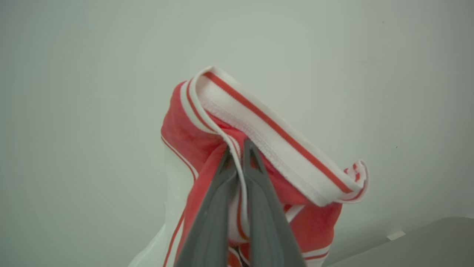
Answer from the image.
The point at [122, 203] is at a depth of 0.45 m.
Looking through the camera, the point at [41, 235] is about 0.41 m away.
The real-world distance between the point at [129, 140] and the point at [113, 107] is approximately 0.09 m.
